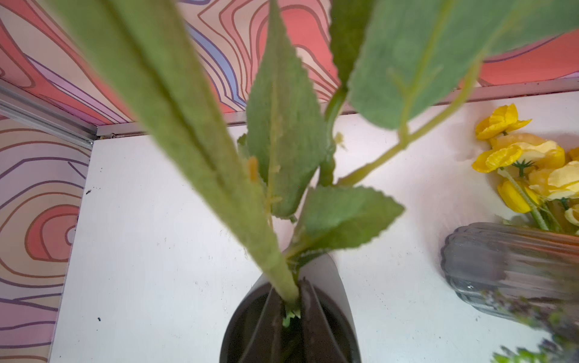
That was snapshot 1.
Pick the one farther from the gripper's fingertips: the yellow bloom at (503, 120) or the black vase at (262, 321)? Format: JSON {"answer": "yellow bloom"}
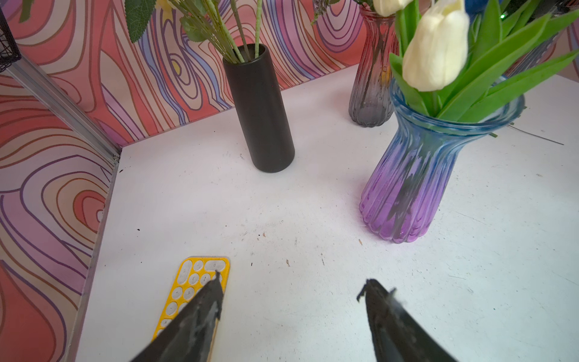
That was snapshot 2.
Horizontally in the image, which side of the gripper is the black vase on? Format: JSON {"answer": "left"}
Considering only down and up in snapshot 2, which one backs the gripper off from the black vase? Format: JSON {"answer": "down"}
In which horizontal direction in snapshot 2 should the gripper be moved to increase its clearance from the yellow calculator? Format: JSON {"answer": "right"}
